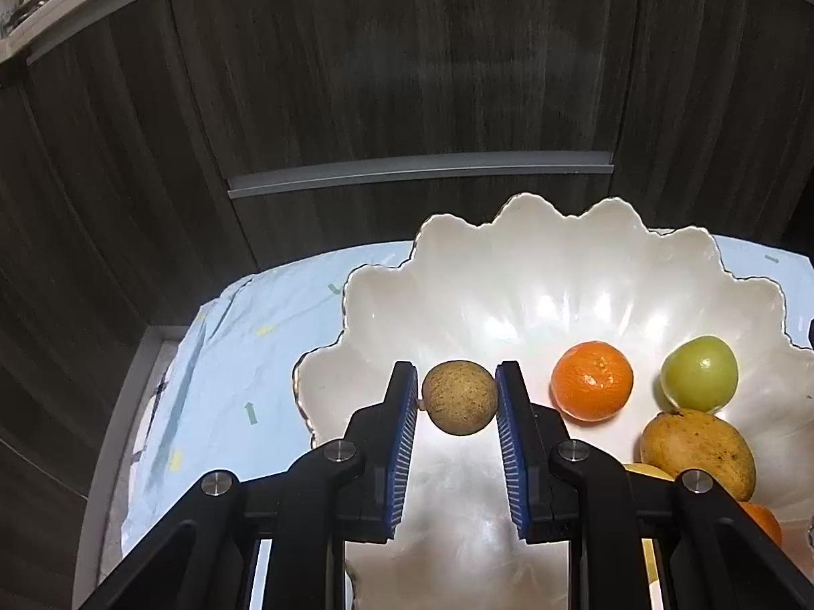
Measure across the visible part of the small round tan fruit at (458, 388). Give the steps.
Real size ≈ 2.1 cm
Edge pixels: (456, 360), (462, 434)
Size in the image = √((462 − 456)² + (434 − 360)²) = 74 px
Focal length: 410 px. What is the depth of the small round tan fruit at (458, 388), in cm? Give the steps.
Depth = focal length × real size / size in the image = 410 × 2.1 / 74 = 11.6 cm
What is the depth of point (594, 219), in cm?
26.3
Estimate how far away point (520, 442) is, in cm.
8.4
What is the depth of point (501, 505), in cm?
18.7
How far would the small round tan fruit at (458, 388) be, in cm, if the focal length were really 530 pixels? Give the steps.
Depth = focal length × real size / size in the image = 530 × 2.1 / 74 = 15.0 cm
